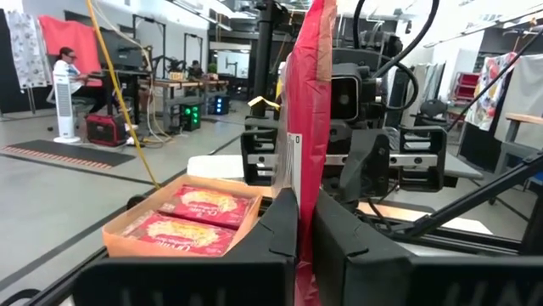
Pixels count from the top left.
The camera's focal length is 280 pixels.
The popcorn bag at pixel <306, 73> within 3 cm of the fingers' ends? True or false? False
